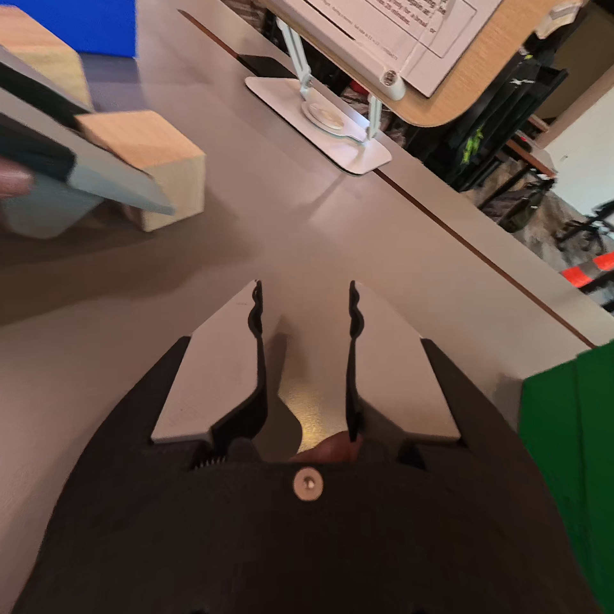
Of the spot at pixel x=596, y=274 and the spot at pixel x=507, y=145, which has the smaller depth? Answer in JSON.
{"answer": "spot at pixel x=596, y=274"}
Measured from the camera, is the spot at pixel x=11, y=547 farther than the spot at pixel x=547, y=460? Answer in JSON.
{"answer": false}
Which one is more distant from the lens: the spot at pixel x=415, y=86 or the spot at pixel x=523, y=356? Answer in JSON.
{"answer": "spot at pixel x=523, y=356"}
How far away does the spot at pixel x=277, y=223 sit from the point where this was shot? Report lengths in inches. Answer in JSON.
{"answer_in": 9.8}
